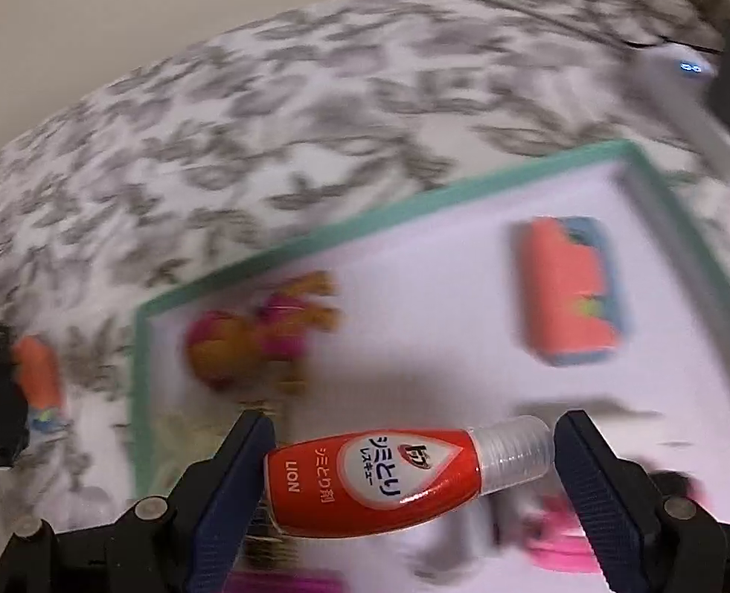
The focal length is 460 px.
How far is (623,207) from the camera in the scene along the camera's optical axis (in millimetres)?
216

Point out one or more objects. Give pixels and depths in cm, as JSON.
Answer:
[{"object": "white tray", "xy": [696, 225], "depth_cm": 17.1}, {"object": "small red bottle", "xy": [383, 478], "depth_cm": 9.9}]

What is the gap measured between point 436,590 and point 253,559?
80mm

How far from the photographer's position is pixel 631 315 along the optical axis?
0.623ft

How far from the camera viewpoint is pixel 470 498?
0.102m

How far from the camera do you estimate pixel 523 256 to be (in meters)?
0.219

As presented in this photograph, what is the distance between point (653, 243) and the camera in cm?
20.2

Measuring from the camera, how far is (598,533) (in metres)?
0.073

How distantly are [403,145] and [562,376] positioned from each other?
0.557ft

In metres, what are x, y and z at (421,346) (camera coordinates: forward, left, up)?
(0.212, -0.026, -0.023)

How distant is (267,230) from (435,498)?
0.211 meters

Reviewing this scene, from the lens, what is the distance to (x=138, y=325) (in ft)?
0.767

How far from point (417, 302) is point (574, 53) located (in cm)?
23.4

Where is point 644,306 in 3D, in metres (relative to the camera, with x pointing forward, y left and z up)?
(0.190, -0.134, -0.005)

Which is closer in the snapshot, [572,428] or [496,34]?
[572,428]

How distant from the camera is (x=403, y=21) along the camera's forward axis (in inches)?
13.71

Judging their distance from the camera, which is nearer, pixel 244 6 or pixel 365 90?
pixel 365 90

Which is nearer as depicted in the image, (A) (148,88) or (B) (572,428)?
(B) (572,428)
